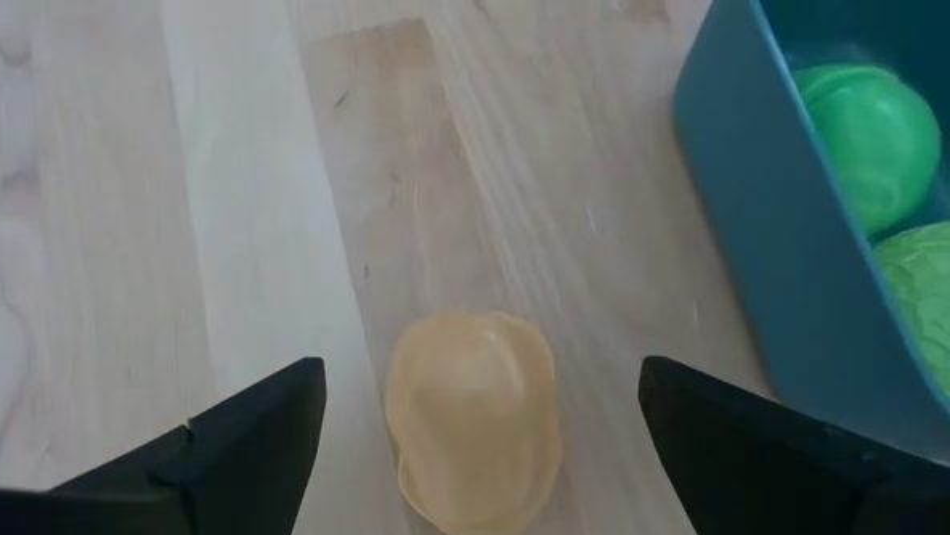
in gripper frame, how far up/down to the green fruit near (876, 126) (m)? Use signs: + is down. -0.051
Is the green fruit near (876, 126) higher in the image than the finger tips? yes
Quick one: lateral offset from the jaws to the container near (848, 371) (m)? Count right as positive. +0.087
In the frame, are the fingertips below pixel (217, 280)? yes
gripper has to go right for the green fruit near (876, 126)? yes
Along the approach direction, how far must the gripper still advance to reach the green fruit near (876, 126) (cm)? 4.3
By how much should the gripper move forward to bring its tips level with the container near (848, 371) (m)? 0.013
